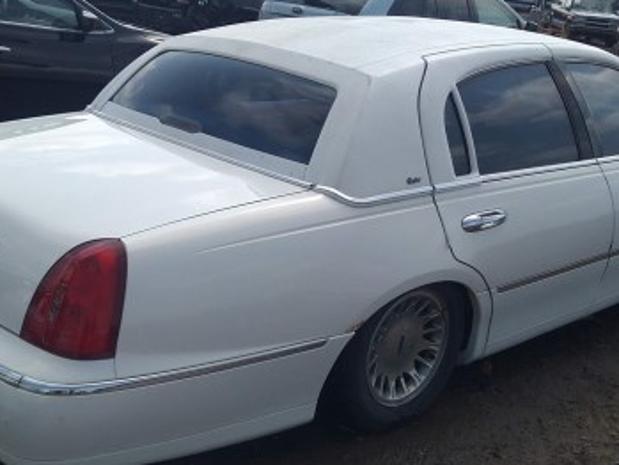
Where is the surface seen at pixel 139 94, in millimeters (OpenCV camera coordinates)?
(-755, -608, 4261)

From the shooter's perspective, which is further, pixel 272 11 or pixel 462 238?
pixel 272 11

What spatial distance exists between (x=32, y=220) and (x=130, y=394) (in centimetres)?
65

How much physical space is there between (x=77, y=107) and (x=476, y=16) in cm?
611

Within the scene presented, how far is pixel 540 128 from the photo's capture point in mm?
4296

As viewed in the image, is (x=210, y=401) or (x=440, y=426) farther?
(x=440, y=426)

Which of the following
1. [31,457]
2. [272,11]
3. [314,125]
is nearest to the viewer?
[31,457]

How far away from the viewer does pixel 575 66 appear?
182 inches

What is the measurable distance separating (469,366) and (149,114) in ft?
6.33

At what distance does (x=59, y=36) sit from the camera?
23.7 feet

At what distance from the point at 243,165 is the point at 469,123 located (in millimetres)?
994

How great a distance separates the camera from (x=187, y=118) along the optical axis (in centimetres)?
397

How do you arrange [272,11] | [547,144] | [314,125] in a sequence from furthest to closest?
[272,11] → [547,144] → [314,125]

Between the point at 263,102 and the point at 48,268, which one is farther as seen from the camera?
the point at 263,102

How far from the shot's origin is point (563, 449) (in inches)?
155

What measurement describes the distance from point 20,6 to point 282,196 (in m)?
4.57

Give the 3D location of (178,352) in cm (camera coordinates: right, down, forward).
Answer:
(-41, 37, 295)

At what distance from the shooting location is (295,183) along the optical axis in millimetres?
3443

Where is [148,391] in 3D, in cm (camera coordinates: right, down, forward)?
(-49, 49, 290)

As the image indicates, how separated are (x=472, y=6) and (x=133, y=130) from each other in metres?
8.55

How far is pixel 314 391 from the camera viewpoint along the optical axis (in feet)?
11.1

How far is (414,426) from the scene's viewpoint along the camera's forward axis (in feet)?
13.1

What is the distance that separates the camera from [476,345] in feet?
13.2
